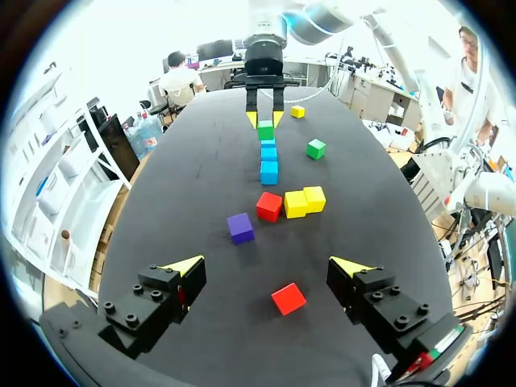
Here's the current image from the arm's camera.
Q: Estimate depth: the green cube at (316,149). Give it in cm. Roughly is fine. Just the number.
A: 34
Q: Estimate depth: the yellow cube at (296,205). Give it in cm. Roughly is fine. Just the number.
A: 25
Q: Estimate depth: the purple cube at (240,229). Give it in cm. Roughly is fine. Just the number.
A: 22
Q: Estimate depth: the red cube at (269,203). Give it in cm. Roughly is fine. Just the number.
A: 25
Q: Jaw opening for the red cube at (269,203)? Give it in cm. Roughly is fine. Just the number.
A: 3
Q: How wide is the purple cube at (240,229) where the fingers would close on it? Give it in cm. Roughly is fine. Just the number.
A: 3
